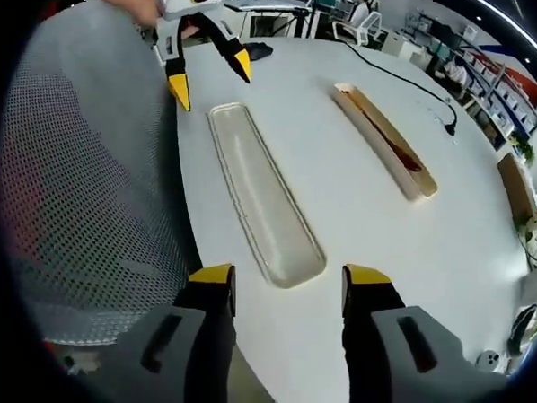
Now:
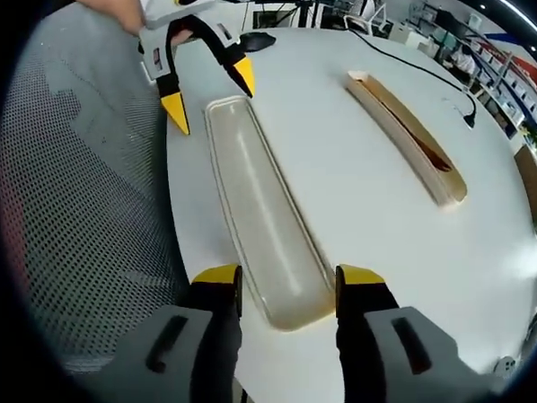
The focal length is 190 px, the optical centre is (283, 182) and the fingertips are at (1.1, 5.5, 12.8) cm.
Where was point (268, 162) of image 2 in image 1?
[266, 161]
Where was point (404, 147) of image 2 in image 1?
[380, 151]
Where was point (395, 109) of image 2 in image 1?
[375, 118]
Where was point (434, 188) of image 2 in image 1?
[405, 185]
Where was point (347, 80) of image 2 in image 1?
[334, 91]
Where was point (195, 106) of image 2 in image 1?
[200, 108]
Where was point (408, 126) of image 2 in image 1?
[385, 132]
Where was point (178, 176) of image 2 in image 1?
[188, 168]
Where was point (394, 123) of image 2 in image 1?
[372, 130]
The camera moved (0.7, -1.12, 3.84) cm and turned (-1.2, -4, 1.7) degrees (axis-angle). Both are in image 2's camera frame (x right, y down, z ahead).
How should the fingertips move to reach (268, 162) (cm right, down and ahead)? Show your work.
Match in image 1: (266, 161)
Lens distortion: too large to triangulate
Depth by eye ≈ 17.4 cm
Right of the camera = (x - centre x) × depth / focal length = (268 - 283) × 17.4 / 190 = -1.4 cm
Down from the camera = (y - centre y) × depth / focal length = (162 - 182) × 17.4 / 190 = -1.8 cm
Offset = (right, down, depth) - fingertips = (-1.4, -1.8, 17.4) - (1.1, 5.5, 12.8) = (-2.5, -7.3, 4.6) cm
Would the fingertips close on that exact spot? no
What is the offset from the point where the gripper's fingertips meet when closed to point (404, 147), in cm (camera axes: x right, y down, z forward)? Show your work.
Match in image 1: (380, 151)
Lens distortion: too large to triangulate
Depth by eye ≈ 19.3 cm
Right of the camera ≈ 14.5 cm
Down from the camera ≈ -4.2 cm
Offset = (right, down, depth) - fingertips = (14.5, -4.2, 19.3) - (1.1, 5.5, 12.8) = (13.4, -9.7, 6.5) cm
Would the fingertips close on that exact spot? no
